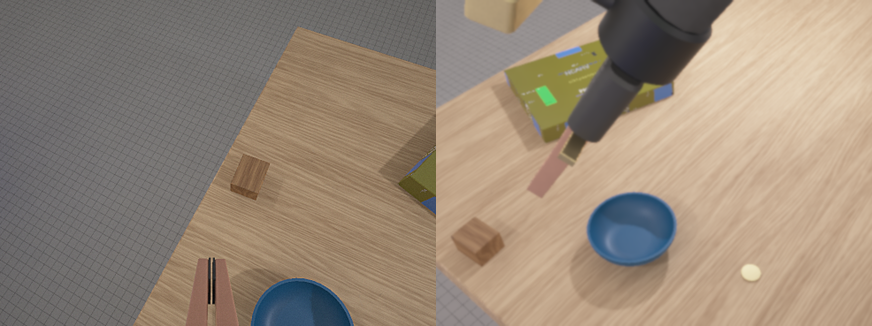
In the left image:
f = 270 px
The straight-line distance between the gripper tips and the block at (249, 176) is 7 inches.
